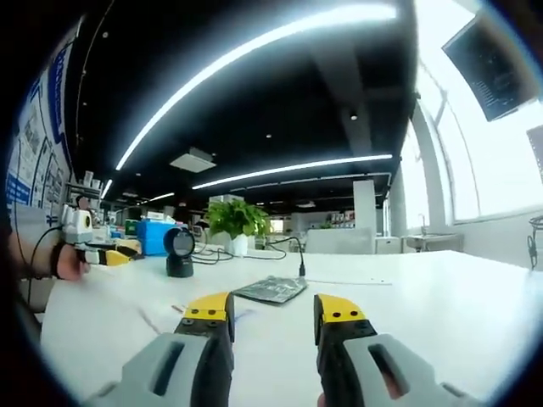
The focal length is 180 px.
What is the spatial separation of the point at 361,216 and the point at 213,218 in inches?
193.59

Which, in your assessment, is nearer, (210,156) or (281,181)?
(210,156)

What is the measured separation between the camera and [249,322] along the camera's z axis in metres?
0.214

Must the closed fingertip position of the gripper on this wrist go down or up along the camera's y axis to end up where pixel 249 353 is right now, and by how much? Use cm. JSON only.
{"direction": "down", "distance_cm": 9.6}

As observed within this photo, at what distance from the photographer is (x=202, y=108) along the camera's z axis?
2389 mm

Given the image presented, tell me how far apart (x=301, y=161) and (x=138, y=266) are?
4095 millimetres

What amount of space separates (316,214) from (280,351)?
5.618 m

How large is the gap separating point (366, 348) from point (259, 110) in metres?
3.036

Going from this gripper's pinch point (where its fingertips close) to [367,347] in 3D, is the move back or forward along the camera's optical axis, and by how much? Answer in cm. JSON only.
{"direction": "back", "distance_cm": 8.1}

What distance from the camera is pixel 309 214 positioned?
5685mm

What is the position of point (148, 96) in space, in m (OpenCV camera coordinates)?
(-2.073, -1.766, 1.790)

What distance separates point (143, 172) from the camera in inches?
165.37

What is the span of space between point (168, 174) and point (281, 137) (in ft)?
11.793

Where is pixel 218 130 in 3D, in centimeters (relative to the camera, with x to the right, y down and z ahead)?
(-120.0, -149.9, 301.3)

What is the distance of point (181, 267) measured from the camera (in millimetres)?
404

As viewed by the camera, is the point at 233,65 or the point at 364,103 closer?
the point at 233,65

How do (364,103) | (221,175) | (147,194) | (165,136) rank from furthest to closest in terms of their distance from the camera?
1. (147,194)
2. (221,175)
3. (165,136)
4. (364,103)

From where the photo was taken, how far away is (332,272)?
539 mm

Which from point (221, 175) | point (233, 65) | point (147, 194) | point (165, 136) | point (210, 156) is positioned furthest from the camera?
point (147, 194)

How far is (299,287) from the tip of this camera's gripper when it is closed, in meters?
0.267

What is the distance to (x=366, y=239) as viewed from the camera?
39.66 inches

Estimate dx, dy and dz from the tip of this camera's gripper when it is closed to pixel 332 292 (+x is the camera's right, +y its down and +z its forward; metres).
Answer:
(0.095, 0.122, 0.217)

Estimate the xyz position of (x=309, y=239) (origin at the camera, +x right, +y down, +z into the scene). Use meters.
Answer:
(0.186, 0.205, 1.215)

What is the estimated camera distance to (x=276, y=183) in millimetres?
5298

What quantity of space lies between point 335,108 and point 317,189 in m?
3.369

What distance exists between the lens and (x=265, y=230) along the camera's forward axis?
985mm

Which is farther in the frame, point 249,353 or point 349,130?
point 349,130
